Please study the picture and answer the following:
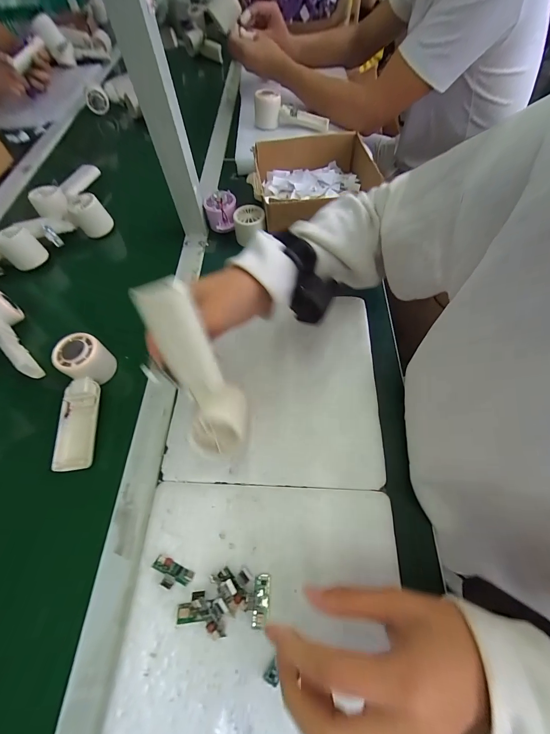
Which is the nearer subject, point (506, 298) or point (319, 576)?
point (506, 298)

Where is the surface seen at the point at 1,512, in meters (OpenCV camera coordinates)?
(-0.580, 0.309, 0.640)

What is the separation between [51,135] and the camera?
0.756m

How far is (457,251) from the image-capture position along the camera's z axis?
0.251 meters

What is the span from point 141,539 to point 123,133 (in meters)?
1.043

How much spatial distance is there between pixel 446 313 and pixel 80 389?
1.361 feet

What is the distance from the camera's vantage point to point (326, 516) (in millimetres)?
313

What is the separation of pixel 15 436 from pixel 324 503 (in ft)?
1.964

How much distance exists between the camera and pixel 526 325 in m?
0.193

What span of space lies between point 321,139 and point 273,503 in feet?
2.079

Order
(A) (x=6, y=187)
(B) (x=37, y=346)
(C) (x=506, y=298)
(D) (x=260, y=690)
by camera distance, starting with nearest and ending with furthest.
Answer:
(C) (x=506, y=298) → (D) (x=260, y=690) → (B) (x=37, y=346) → (A) (x=6, y=187)

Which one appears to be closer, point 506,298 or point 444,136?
point 506,298

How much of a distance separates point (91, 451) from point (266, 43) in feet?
2.807

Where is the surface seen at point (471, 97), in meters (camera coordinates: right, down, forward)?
(0.416, -0.570, 0.639)

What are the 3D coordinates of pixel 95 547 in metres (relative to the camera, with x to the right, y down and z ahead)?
(-0.407, 0.409, 0.685)

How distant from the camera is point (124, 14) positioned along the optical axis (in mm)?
306

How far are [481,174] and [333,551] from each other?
0.341 metres

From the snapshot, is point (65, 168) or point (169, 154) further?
point (65, 168)

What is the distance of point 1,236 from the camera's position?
483 mm

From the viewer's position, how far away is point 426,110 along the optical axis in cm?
65.5

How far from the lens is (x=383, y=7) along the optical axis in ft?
2.368

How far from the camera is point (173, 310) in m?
0.240

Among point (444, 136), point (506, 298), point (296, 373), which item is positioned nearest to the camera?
point (506, 298)
